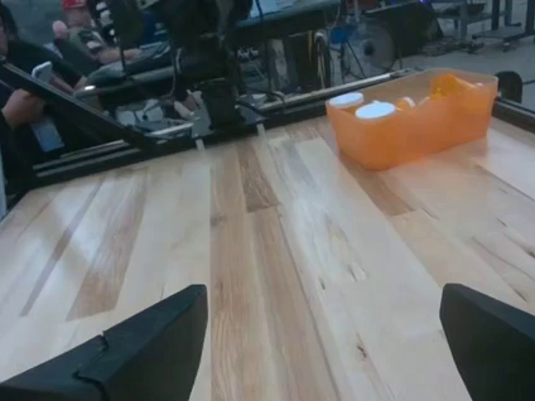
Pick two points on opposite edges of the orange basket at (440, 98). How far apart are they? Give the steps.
Real size ≈ 19.8 cm
Edge pixels: (337, 140), (496, 92)
Size in pixels = √((496 - 337)² + (140 - 92)²) = 166 px
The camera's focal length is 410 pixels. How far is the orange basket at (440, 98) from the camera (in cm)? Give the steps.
Depth = focal length · real size / size in pixels = 410 · 19.8 / 166 = 48.9 cm
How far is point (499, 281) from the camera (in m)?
0.297
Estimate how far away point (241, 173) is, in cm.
57.4
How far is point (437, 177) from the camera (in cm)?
44.9
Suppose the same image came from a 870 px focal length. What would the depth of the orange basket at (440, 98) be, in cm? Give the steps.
Depth = focal length · real size / size in pixels = 870 · 19.8 / 166 = 103.8 cm
